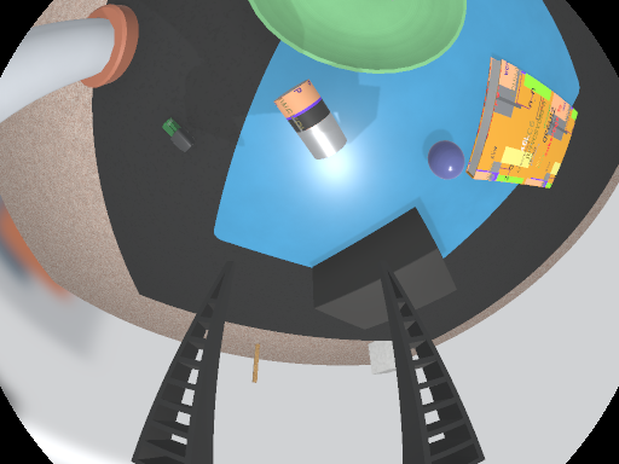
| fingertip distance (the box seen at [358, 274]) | 14 cm |
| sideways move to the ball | 13 cm right |
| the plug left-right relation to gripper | Left |
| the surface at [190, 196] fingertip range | 18 cm |
